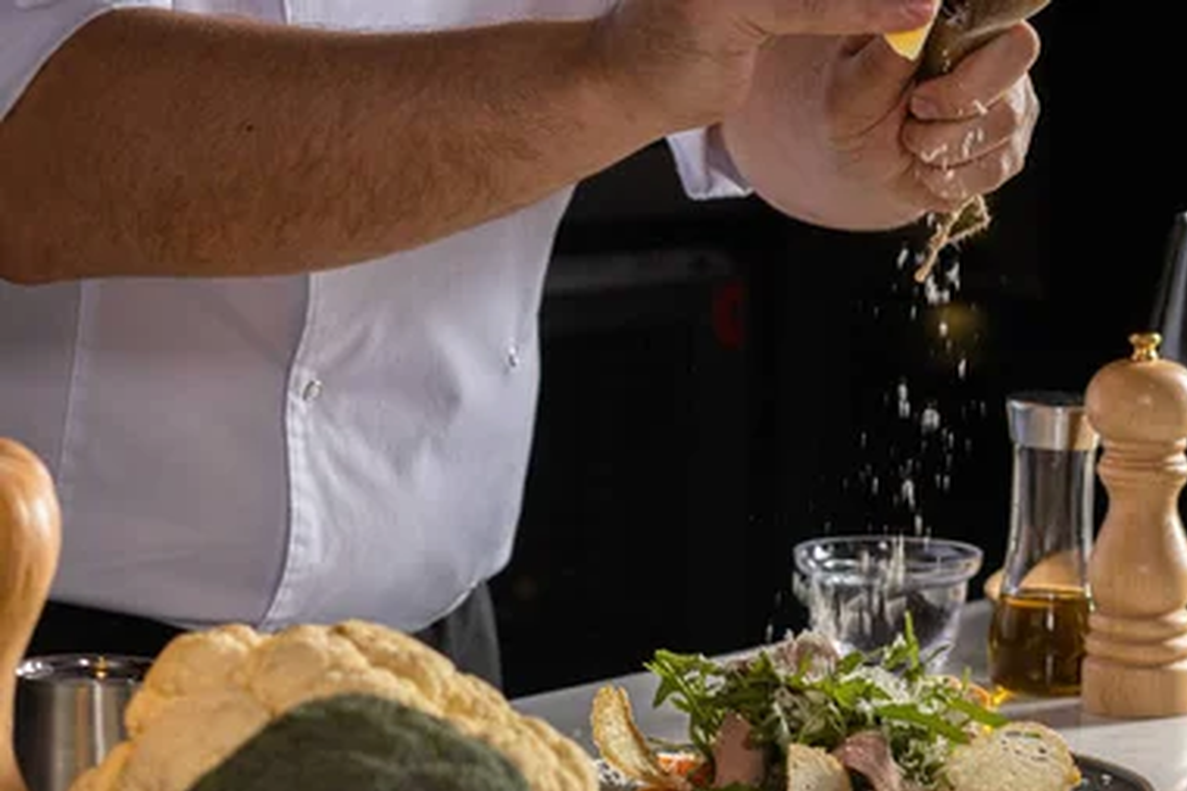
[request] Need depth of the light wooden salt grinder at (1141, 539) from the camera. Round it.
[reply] 7 feet
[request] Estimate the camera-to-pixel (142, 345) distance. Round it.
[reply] 7 feet
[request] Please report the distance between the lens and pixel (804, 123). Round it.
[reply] 7 feet
